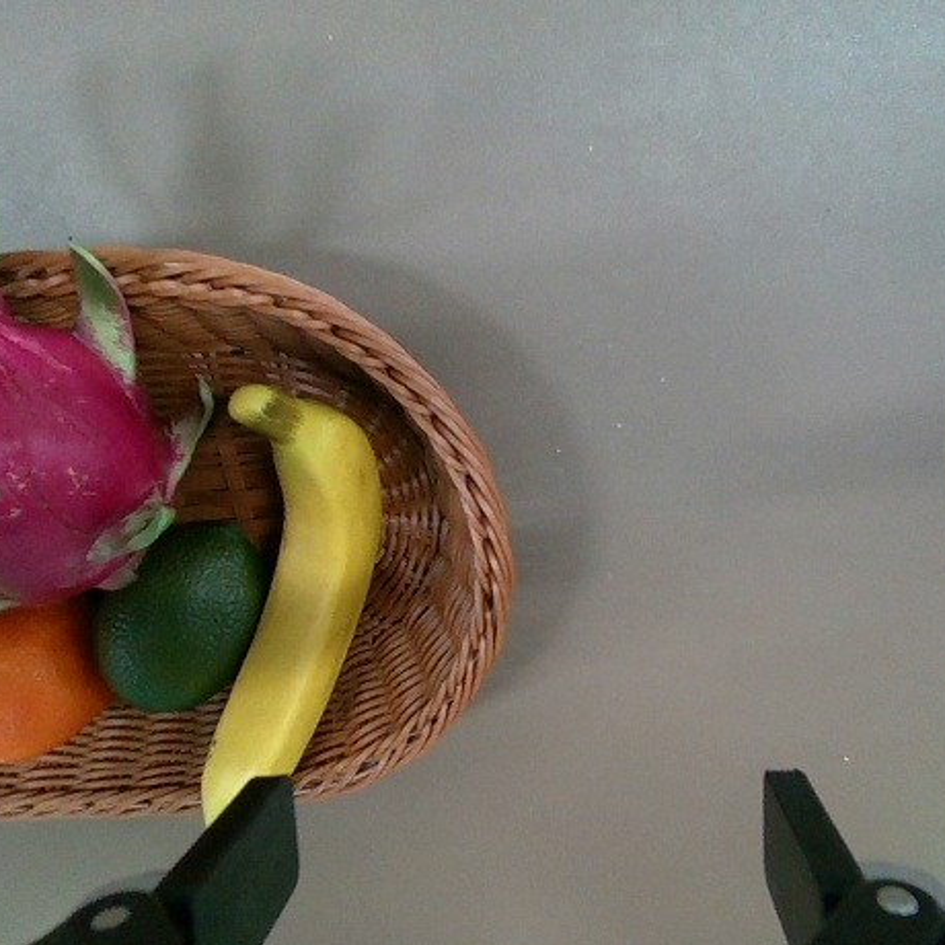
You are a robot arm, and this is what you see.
(1) If the wrist camera rolled 180 degrees about its lens axis, on which side of the banana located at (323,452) would the green fruit located at (173,635) appear, left or right?
Solution: right
(2) Would shifting the green fruit located at (173,635) to the left, in the camera's view, reduce its clearance from the banana?
Solution: no
